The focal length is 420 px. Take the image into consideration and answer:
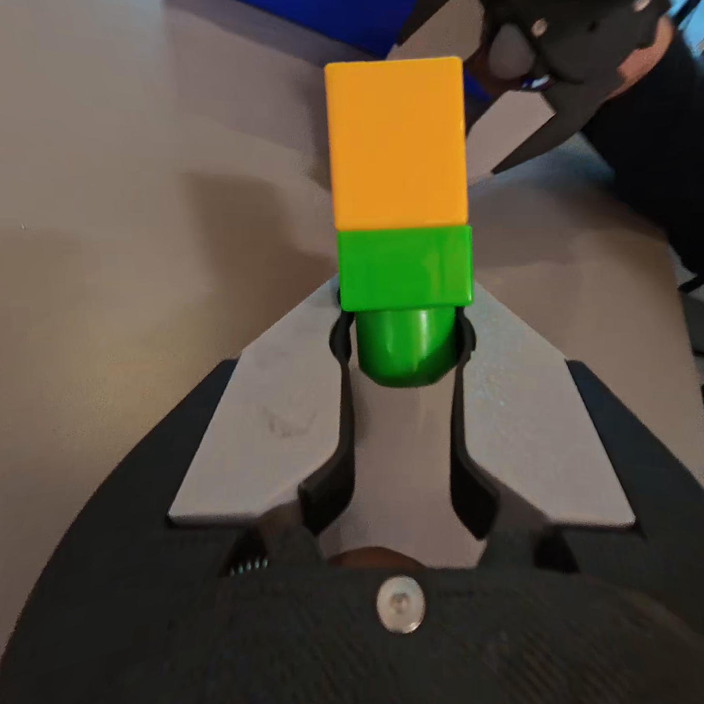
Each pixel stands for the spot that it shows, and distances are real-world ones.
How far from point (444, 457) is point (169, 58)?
279mm

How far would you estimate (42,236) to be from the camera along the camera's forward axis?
0.190 metres

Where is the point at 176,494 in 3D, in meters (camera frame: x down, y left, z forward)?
(0.022, 0.027, 0.073)

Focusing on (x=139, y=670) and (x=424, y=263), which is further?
(x=424, y=263)

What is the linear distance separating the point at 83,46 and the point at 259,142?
0.105 metres

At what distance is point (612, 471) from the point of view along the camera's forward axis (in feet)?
0.218

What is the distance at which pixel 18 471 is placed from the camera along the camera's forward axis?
0.514ft

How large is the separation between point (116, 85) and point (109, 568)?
261 mm

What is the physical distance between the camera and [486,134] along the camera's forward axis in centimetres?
19.4

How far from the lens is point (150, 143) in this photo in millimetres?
223

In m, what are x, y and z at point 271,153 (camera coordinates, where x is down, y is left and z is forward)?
(-0.118, 0.044, 0.242)

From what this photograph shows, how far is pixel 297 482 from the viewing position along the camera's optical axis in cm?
7.2

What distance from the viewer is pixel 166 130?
0.229 metres

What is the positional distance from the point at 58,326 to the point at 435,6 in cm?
21.0

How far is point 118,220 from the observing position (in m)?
0.201

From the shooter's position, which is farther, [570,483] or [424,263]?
[424,263]

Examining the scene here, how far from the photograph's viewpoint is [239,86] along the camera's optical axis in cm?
25.8

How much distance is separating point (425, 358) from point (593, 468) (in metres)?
0.046

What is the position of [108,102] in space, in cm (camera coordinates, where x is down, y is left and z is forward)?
(-13.3, 12.5, 22.7)
